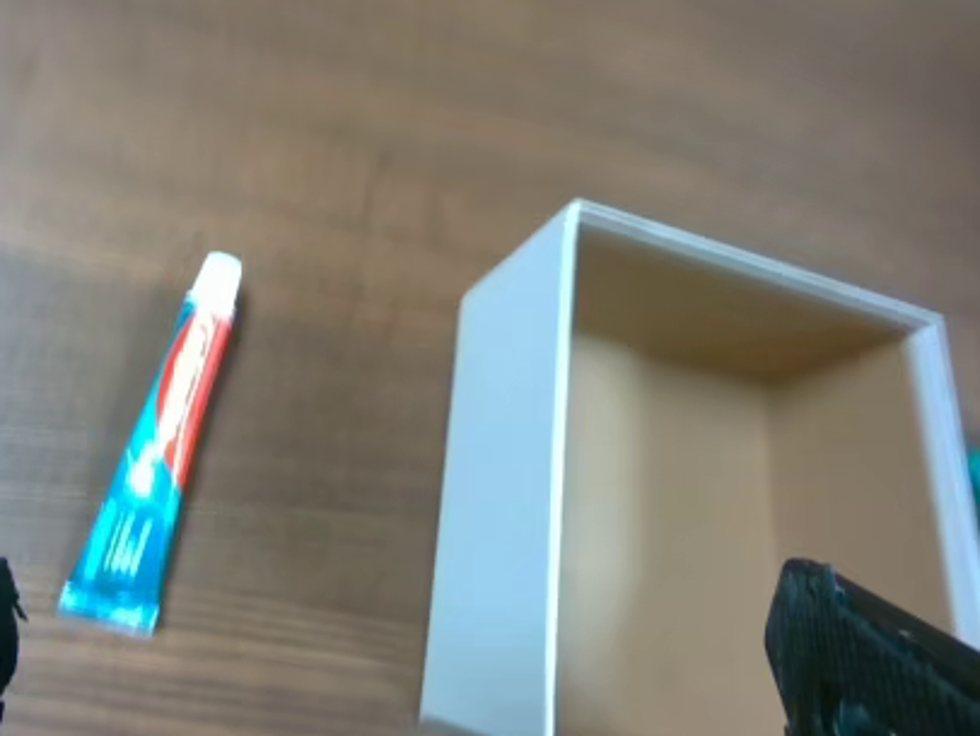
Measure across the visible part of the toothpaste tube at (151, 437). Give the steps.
Physical size ≈ 12.6 cm
Edges: (105, 622), (189, 292)
Size in pixels = sqrt((189 - 105)^2 + (622 - 292)^2) = 341 px
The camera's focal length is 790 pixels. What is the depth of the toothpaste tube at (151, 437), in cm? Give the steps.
Depth = focal length * physical size / size in pixels = 790 * 12.6 / 341 = 29.2 cm
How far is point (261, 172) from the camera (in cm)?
36.6
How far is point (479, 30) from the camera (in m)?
0.44
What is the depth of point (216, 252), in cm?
34.5
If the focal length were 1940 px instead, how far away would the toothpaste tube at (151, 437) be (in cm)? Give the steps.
Depth = focal length * physical size / size in pixels = 1940 * 12.6 / 341 = 71.7 cm
